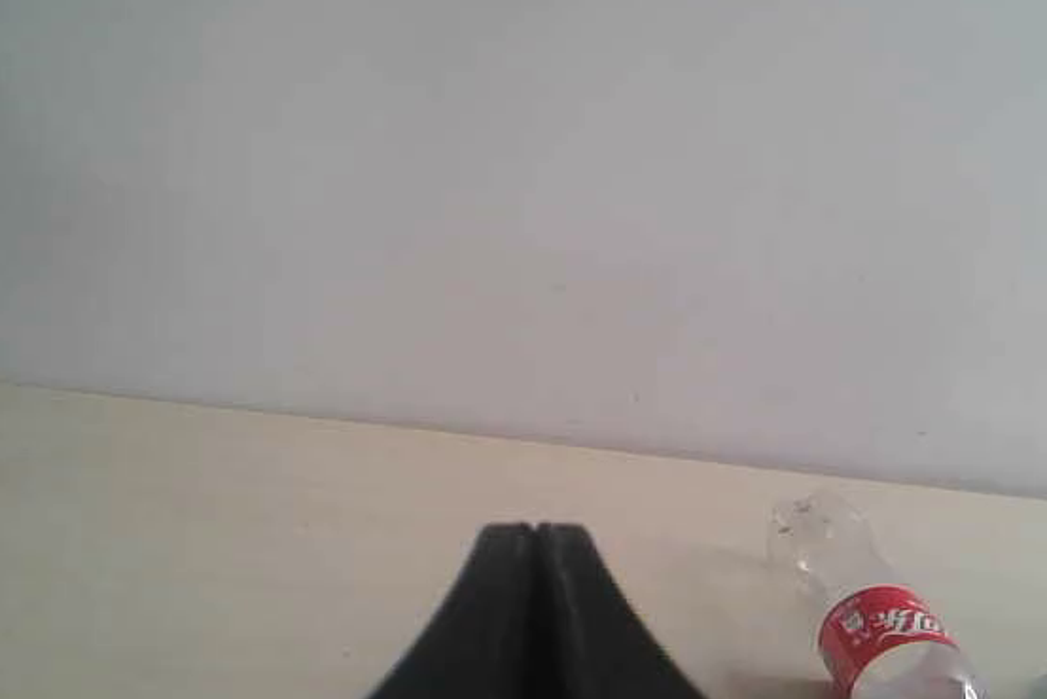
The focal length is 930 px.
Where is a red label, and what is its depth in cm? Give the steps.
Position in the image: (883, 618)
Endpoints: (824, 657), (927, 608)
Span in the image = √((927 − 824)² + (657 − 608)²) = 114 px
Actual span ≈ 5.5 cm
Distance = focal length × actual span / span in the image = 930 × 5.5 / 114 = 44.9 cm
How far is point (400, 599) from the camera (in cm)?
50.0
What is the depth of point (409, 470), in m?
0.638
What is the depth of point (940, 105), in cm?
66.8
